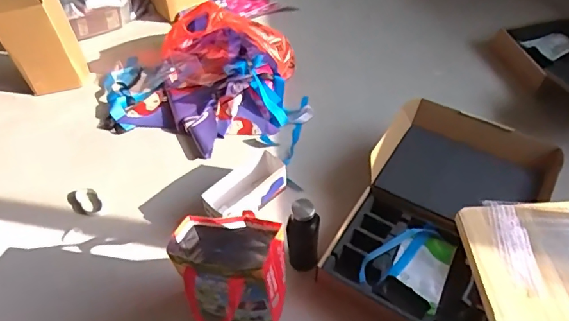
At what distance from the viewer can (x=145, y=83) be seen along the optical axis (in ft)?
4.946

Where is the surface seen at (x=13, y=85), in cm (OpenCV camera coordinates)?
(-91.0, -25.0, 157.3)

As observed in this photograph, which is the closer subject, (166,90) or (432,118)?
(432,118)

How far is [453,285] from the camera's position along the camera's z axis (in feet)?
3.375

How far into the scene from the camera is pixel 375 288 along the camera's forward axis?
39.82 inches

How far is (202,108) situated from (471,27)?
1.014 meters

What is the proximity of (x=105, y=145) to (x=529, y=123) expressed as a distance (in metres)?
1.309

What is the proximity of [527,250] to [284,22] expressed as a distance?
4.672 feet

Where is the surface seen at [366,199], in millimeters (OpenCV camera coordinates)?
(197, 94, 1124)

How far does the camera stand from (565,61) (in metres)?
1.515

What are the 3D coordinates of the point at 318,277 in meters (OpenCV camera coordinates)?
(0.076, 0.263, 1.060)

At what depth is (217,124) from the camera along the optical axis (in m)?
1.367

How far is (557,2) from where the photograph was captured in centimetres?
165.3

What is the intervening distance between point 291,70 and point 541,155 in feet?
2.479

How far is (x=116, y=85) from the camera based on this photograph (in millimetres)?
1503

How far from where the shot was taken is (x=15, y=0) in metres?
1.274

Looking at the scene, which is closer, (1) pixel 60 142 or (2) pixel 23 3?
(2) pixel 23 3

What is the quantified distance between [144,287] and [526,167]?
95.9 cm

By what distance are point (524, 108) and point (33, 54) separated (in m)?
1.533

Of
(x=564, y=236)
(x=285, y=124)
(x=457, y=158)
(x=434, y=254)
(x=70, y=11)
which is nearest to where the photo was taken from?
(x=564, y=236)

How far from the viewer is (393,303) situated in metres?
0.993

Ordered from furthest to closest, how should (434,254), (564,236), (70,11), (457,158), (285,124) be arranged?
(70,11), (285,124), (457,158), (434,254), (564,236)

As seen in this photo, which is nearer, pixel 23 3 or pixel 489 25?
pixel 23 3
